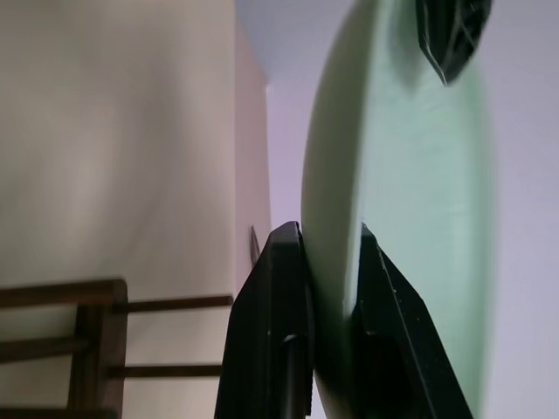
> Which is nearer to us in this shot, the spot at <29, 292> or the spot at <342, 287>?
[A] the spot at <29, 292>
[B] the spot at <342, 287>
[B] the spot at <342, 287>
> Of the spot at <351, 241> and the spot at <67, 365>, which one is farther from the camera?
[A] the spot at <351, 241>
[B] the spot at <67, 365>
[B] the spot at <67, 365>
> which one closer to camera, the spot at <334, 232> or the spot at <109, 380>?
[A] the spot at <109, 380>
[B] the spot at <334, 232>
[B] the spot at <334, 232>
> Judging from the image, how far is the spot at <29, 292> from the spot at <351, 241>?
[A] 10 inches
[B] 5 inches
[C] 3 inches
[B] 5 inches
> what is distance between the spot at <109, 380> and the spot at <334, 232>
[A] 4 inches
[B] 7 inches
[B] 7 inches
